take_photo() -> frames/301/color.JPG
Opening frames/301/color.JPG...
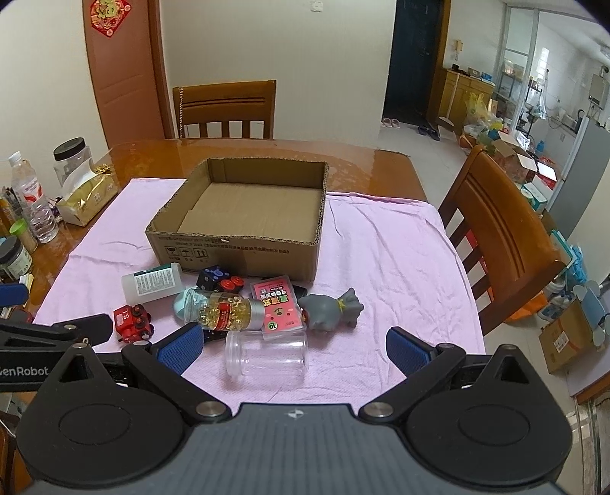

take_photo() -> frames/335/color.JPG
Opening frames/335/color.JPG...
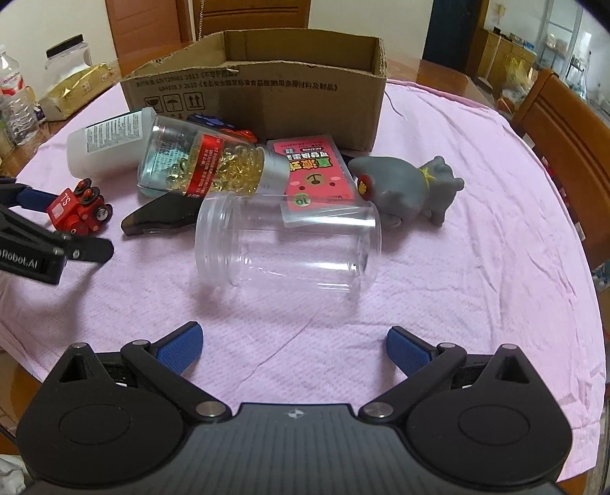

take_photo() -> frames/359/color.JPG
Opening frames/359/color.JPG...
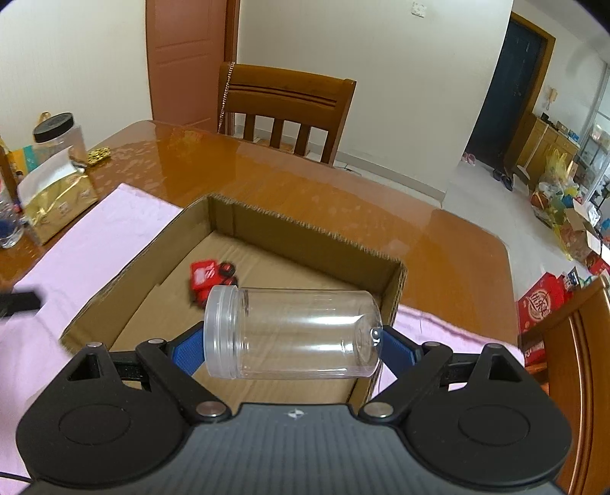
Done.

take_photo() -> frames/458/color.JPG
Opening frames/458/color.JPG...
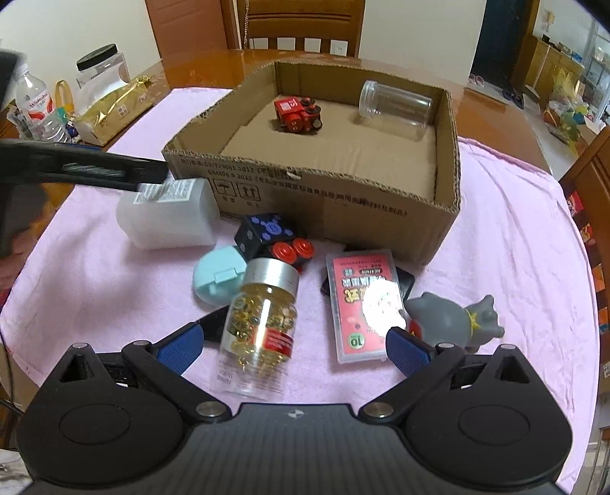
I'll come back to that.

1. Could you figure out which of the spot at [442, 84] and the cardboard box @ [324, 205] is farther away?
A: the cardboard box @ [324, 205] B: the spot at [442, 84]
B
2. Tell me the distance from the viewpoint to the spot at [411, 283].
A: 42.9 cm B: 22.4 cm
B
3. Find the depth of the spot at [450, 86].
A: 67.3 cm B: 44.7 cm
B
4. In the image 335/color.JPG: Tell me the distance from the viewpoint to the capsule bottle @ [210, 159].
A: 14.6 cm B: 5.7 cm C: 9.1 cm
A
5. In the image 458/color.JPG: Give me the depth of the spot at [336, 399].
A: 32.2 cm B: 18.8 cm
B
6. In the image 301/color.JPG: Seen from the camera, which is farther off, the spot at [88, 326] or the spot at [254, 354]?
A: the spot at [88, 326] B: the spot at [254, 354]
B
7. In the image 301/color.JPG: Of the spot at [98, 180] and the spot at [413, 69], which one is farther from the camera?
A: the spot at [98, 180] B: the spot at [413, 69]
B
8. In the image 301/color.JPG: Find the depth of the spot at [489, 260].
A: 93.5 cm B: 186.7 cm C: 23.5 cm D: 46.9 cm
D
